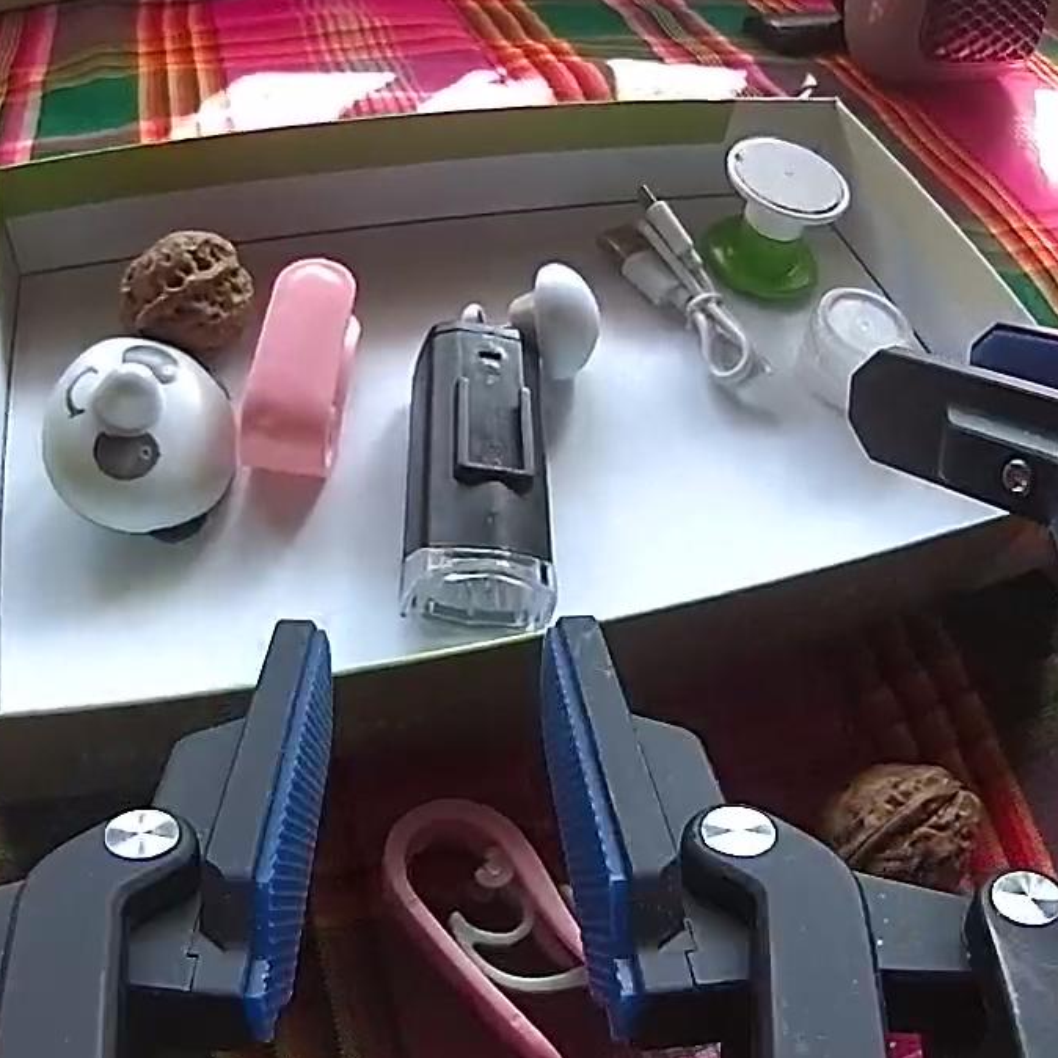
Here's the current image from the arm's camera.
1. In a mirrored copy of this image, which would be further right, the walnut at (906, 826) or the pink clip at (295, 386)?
the pink clip
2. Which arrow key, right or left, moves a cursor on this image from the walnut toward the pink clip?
left
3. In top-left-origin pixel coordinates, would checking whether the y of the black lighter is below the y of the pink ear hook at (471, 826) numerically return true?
yes
